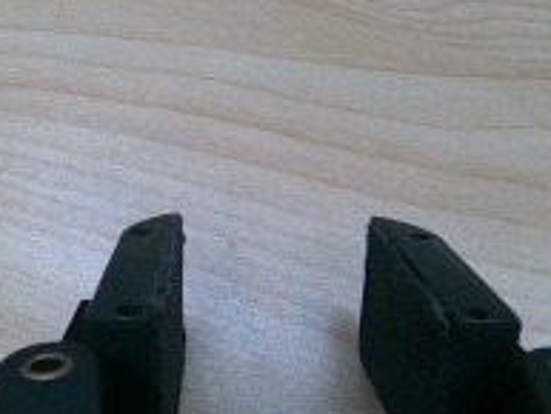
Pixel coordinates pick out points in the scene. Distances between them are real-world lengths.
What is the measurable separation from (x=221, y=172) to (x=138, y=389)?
0.212 feet

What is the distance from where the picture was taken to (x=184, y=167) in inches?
5.14

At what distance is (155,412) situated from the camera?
7.3 centimetres

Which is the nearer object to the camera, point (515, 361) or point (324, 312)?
point (515, 361)

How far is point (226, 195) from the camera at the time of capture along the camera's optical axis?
0.417 feet

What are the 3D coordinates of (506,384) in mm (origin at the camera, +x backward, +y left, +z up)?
(-68, -25, -19)

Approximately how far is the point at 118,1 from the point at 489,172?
99 mm

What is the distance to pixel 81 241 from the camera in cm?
11.9

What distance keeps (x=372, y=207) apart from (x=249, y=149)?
0.029 metres

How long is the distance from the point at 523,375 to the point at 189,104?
9.7 centimetres

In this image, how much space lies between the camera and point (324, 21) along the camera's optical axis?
0.159 metres

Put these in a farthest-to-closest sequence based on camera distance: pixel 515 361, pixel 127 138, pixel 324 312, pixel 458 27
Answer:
pixel 458 27 > pixel 127 138 > pixel 324 312 > pixel 515 361

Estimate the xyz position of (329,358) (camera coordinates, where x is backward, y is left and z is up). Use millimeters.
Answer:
(-109, -9, -27)

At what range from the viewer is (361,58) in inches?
6.01

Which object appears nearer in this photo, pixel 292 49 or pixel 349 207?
pixel 349 207

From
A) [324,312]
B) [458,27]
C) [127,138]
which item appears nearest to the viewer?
[324,312]

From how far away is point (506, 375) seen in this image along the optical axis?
6.8 centimetres

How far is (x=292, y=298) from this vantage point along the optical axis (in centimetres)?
11.5

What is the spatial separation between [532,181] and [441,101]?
27 millimetres

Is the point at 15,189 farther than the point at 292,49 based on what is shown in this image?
No

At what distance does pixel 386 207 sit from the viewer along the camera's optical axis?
12.8 cm

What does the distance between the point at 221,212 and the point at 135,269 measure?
0.044m

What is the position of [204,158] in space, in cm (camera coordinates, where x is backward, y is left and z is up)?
(-13.2, 1.5, 1.0)
